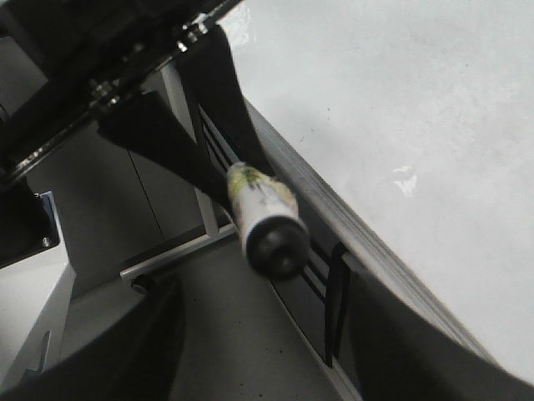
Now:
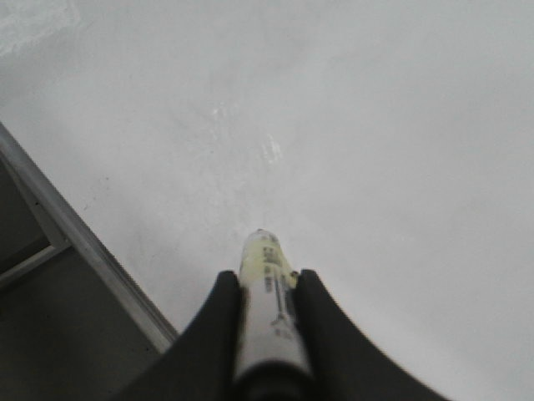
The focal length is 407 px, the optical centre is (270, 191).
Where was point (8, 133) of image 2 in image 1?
hidden
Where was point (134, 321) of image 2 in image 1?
[351, 250]
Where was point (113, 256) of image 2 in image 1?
[328, 186]
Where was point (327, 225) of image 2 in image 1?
out of view
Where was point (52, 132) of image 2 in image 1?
[272, 74]
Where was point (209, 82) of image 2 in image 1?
out of view
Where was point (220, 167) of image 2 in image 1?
[480, 79]
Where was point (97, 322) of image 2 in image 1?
[236, 316]
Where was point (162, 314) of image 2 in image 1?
[384, 245]
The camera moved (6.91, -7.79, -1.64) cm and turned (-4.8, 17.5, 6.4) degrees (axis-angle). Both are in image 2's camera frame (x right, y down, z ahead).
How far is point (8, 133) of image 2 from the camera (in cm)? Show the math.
In image 1: hidden, so can't triangulate
Depth by eye ≈ 39.0 cm
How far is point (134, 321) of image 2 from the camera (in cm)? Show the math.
In image 1: (351, 250)
Lens distortion: small
With the camera's turn undone = (351, 250) rotated by (4.8, -17.5, -6.4) degrees = (230, 212)
Shift in y = 212 - 321 = -109 px
Pixels from centre = 212 - 191 = 21 px
Depth = (focal length * move down - pixels from centre * move ahead) / shift = (407 * (-7.79) - 21 * (-1.64)) / (-109) = (-3170.53 - (-34.44)) / (-109) = -3136.09 / (-109) = 28.8 cm
